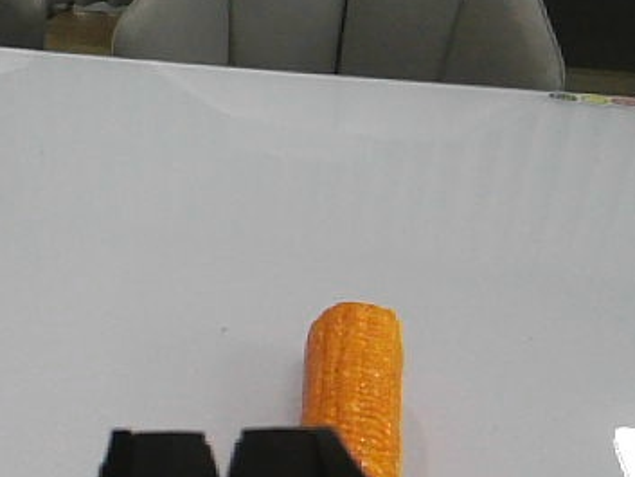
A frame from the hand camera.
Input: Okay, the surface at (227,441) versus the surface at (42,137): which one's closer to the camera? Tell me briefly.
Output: The surface at (227,441) is nearer the lens.
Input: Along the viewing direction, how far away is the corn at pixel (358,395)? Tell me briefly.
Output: 35.7 cm, roughly.
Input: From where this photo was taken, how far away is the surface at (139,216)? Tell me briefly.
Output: The camera is 56.9 cm from the surface at (139,216).
